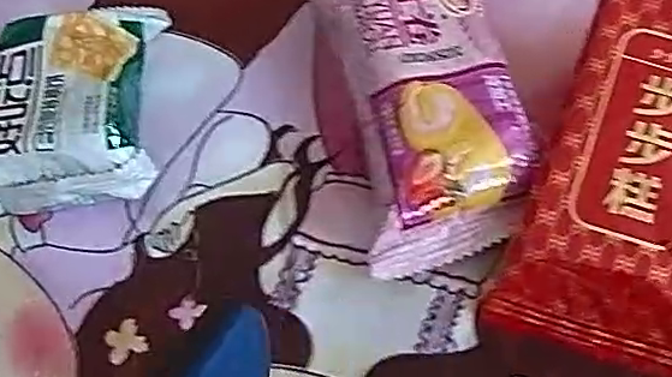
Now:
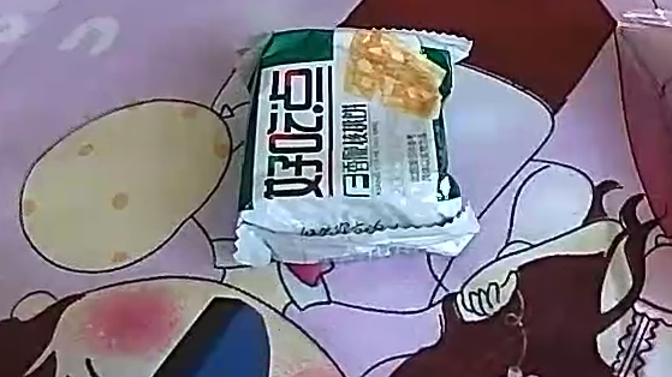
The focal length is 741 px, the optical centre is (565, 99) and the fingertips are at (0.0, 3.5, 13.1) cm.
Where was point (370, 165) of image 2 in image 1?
[56, 124]
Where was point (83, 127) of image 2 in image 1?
out of view
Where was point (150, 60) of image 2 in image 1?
out of view
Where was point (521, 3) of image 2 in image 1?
out of view
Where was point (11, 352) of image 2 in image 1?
out of view
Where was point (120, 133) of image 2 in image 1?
out of view
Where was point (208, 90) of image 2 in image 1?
out of view
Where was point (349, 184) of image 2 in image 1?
[38, 141]
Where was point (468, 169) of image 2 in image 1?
[158, 124]
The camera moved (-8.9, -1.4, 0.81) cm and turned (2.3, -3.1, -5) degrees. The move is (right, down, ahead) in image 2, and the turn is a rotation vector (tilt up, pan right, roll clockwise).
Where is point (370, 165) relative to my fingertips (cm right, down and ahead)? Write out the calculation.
In image 1: (56, 124)
Lens distortion: too large to triangulate
Depth by eye: about 17.4 cm
Right of the camera = (x - centre x) * depth / focal length = (370 - 565) * 17.4 / 741 = -4.6 cm
Down from the camera = (y - centre y) * depth / focal length = (165 - 99) * 17.4 / 741 = 1.5 cm
Offset = (right, down, depth) - fingertips = (-4.6, 1.5, 17.4) - (0.0, 3.5, 13.1) = (-4.6, -2.0, 4.3) cm
Would the fingertips close on that exact spot? no
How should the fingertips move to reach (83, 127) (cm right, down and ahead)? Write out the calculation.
In image 1: out of view, so can't triangulate
Depth by eye: about 19.4 cm
Right of the camera: about -14.9 cm
Down from the camera: about 0.9 cm
Offset = (right, down, depth) - fingertips = (-14.9, 0.9, 19.4) - (0.0, 3.5, 13.1) = (-14.9, -2.6, 6.3) cm
Would the fingertips close on that exact spot? no
